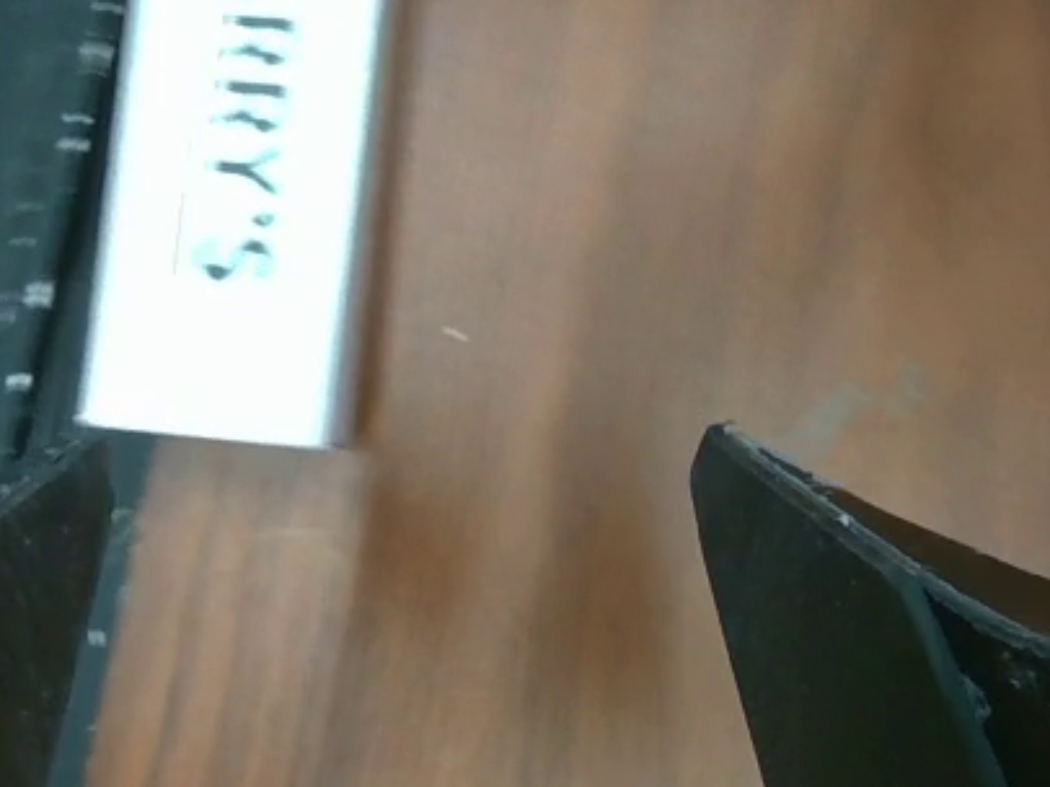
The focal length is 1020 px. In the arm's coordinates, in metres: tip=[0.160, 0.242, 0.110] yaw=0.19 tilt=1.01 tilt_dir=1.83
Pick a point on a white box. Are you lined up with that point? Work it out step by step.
White box: pixel (236, 218)
Spot straight below the gripper: (449, 458)
Offset right in the picture ≈ -0.046 m
Offset up in the picture ≈ 0.055 m
Picture right, in the arm's axes = (cos(yaw), sin(yaw)) = (cos(0.19), sin(0.19)) = (0.982, 0.189)
Picture up, in the arm's axes = (-sin(yaw), cos(yaw)) = (-0.189, 0.982)
Move = offset right × picture right + offset up × picture up = -0.046 × (0.982, 0.189) + 0.055 × (-0.189, 0.982) = (-0.056, 0.045) m
New position = tip + move = (0.160, 0.242) + (-0.056, 0.045) = (0.104, 0.287) m
Length of the move = √((-0.056)² + 0.045²) = 0.072 m
Lined up (within 0.02 m)? 0.072 ≥ 0.02, so no
